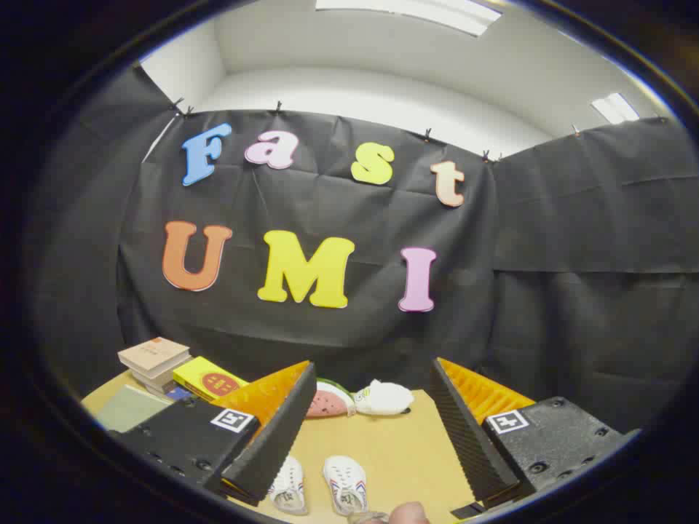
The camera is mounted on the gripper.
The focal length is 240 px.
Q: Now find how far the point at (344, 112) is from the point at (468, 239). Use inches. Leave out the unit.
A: 39.9
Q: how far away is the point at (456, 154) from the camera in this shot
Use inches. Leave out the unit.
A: 41.9
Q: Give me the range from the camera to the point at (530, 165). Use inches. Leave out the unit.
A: 30.6
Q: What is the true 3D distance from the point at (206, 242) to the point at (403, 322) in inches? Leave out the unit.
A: 36.5
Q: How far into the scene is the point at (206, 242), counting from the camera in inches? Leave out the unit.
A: 34.1
